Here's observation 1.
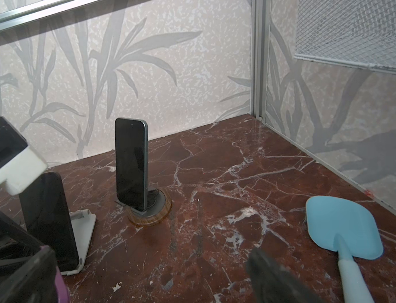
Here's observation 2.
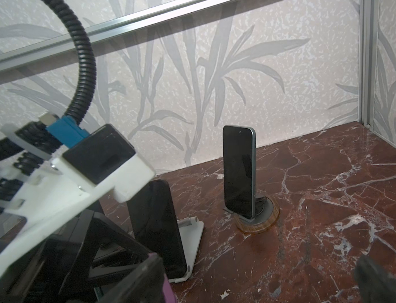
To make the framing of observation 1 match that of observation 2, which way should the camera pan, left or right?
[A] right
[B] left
B
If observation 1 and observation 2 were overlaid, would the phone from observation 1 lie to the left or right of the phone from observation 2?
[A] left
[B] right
A
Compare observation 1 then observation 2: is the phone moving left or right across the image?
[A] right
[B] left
A
